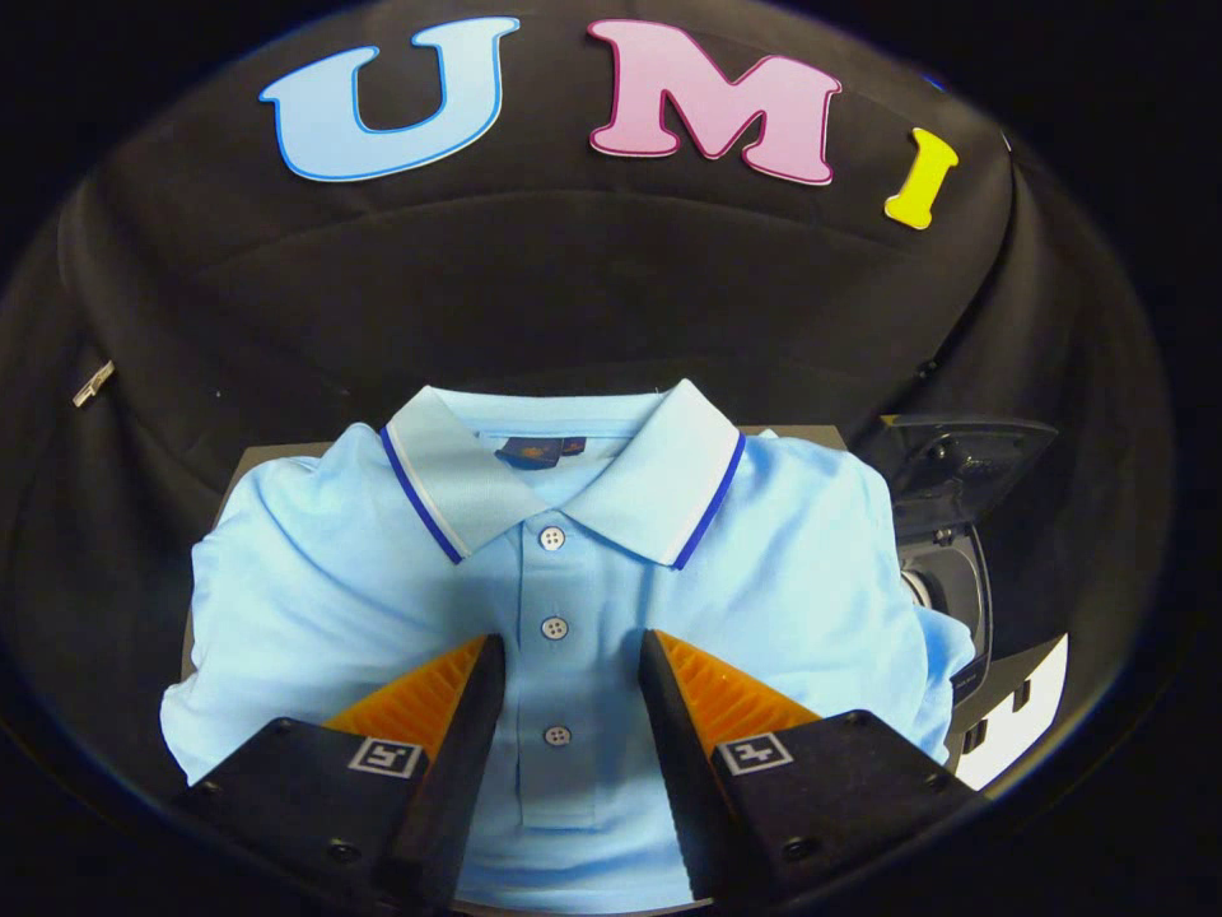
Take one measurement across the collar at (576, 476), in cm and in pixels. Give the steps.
Real span ≈ 14.7 cm
Edges: (400, 481), (733, 473)
Span in the image = √((733 - 400)² + (481 - 473)²) = 333 px
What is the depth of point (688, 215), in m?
0.450
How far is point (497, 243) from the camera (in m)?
0.466
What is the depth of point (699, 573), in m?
0.149
